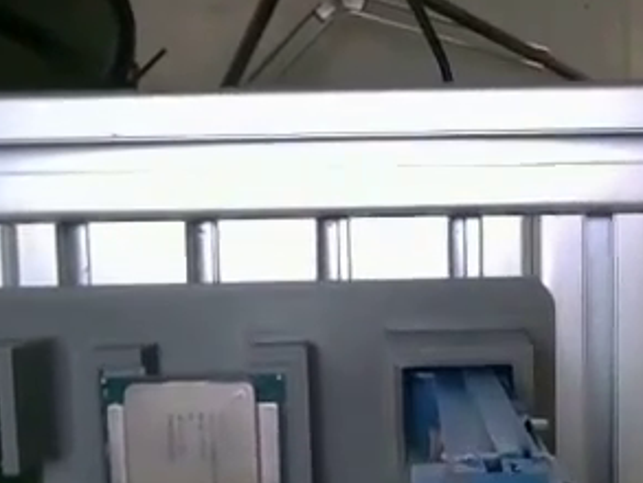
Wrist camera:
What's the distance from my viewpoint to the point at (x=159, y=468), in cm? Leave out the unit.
25.2

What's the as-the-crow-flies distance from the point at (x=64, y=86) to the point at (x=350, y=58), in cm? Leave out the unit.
33.8

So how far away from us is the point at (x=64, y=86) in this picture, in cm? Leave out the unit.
109.0

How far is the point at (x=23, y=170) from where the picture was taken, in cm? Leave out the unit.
27.6

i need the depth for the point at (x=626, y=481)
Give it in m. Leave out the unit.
0.249

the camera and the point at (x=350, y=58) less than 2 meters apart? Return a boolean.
true

